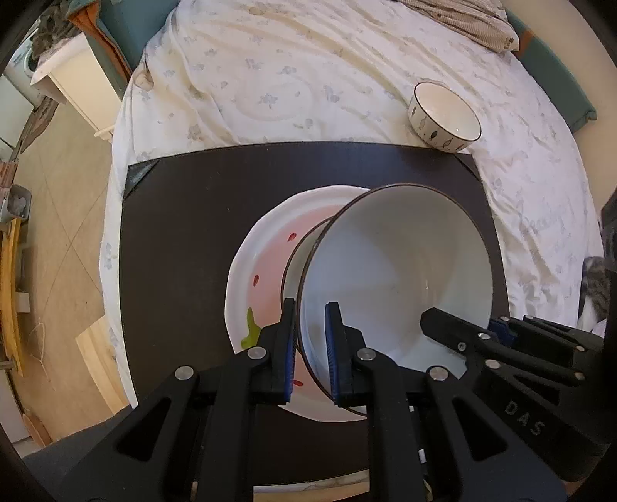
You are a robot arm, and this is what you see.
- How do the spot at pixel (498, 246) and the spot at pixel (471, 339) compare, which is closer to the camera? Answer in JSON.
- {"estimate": "spot at pixel (471, 339)"}
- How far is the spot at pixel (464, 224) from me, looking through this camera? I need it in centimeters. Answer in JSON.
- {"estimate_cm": 11.5}
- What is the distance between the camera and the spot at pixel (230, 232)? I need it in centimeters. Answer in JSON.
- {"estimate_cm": 22.0}
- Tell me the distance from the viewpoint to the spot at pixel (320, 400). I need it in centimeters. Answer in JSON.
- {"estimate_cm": 16.2}
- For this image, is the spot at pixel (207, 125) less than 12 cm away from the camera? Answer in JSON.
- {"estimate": false}
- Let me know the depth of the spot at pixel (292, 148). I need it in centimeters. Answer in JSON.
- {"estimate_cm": 24.8}
